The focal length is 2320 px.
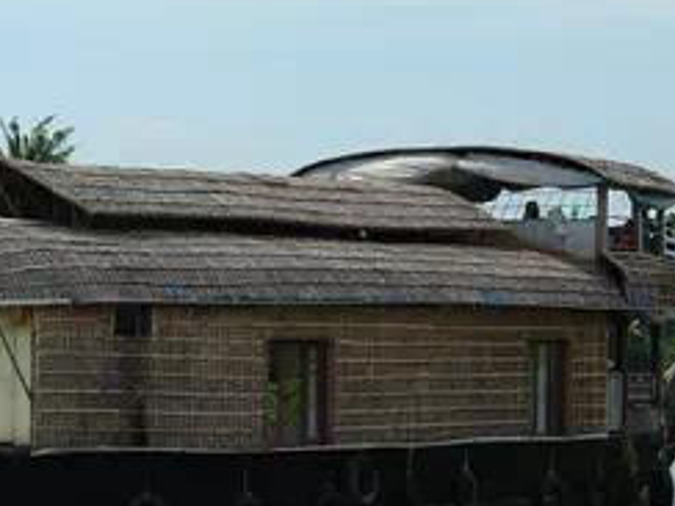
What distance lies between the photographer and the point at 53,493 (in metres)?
22.4

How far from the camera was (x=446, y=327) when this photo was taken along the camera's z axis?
2593 centimetres

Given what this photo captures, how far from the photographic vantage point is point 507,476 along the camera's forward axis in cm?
2712

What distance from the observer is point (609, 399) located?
96.4 feet

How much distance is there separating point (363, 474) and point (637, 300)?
5.57 meters

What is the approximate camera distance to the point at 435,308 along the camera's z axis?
25558mm

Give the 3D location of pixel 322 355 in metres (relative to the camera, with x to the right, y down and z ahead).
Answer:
(-0.16, 1.08, 24.61)

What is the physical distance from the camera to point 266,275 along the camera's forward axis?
23.5 metres

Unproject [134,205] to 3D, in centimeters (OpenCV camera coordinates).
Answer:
(-209, -48, 2375)

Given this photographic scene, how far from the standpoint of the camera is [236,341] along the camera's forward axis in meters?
23.3

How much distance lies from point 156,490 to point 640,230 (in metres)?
9.97

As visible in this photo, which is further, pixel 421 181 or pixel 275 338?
pixel 421 181

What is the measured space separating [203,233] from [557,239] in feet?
21.7

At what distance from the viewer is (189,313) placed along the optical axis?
22879 millimetres

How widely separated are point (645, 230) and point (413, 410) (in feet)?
21.4

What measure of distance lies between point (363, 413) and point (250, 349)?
1.98m

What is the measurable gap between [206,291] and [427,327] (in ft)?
12.0

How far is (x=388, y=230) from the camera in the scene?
87.2ft

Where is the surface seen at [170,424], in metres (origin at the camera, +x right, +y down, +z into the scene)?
(-1.64, 1.69, 22.74)

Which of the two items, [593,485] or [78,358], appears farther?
[593,485]
